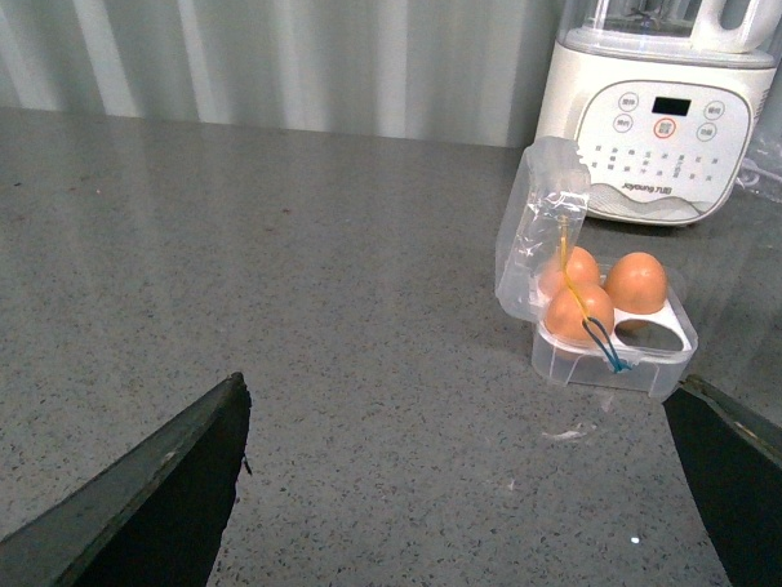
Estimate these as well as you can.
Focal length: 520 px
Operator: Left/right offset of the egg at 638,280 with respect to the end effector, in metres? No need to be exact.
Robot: right by 0.14 metres
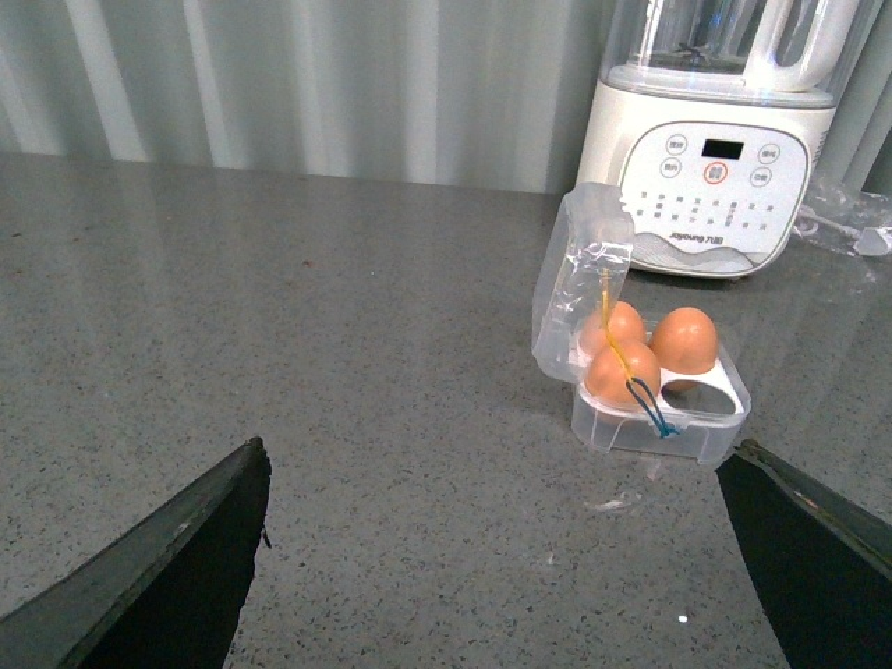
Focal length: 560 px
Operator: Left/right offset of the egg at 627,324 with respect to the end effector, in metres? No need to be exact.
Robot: right by 0.10 metres
